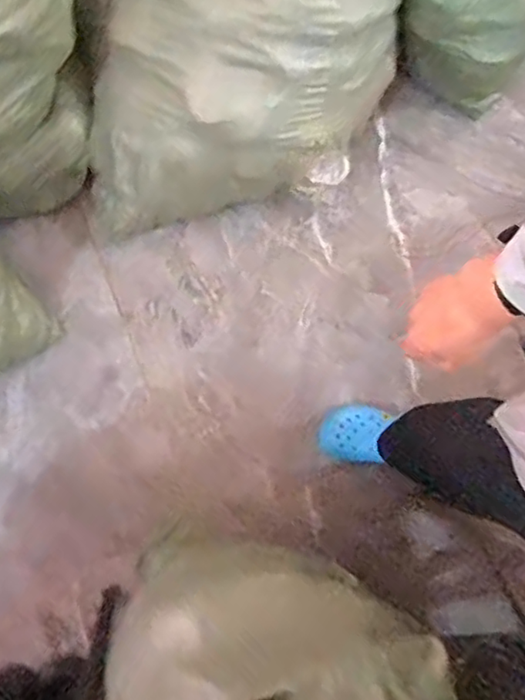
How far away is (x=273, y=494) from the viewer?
125.7 centimetres

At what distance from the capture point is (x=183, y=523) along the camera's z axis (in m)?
1.215

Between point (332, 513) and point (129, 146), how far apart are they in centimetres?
82.1

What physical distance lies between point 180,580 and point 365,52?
1.020 m

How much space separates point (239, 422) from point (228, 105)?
0.642 m

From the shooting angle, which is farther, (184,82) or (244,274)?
(244,274)

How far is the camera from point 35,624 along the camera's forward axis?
46.87 inches

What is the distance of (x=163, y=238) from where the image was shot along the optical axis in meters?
1.270

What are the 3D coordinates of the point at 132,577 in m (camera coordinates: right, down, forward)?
(-0.253, 0.411, 1.181)

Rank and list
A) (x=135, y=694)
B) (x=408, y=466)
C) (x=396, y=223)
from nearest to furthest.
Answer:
(x=135, y=694)
(x=408, y=466)
(x=396, y=223)

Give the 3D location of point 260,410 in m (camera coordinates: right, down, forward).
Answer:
(-0.014, 0.112, 1.277)

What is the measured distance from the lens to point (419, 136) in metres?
1.353

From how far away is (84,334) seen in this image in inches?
47.61

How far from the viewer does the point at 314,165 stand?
1.136m

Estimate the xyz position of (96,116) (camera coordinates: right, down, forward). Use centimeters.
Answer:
(-32.9, -46.3, 106.9)

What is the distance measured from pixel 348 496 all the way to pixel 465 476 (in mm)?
241

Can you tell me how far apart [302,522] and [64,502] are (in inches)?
18.34

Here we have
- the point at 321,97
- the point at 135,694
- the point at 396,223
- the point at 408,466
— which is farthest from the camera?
the point at 396,223

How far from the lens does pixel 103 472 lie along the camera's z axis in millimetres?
1191

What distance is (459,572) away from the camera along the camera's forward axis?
1211 mm

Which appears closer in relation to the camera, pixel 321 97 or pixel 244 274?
pixel 321 97

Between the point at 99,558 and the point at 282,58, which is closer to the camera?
the point at 282,58

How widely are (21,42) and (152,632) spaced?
92.1 centimetres
